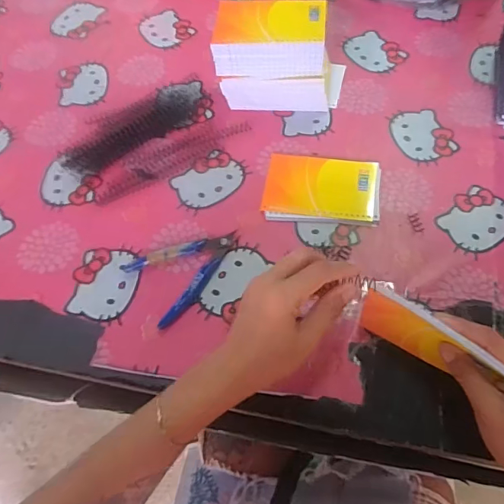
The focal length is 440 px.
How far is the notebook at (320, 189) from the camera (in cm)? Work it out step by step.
Opposite edges: (263, 187), (379, 193)
Real span ≈ 13.6 cm
Span in the image = √((379 - 263)² + (193 - 187)²) = 116 px
Depth = focal length × real span / span in the image = 440 × 13.6 / 116 = 51.6 cm
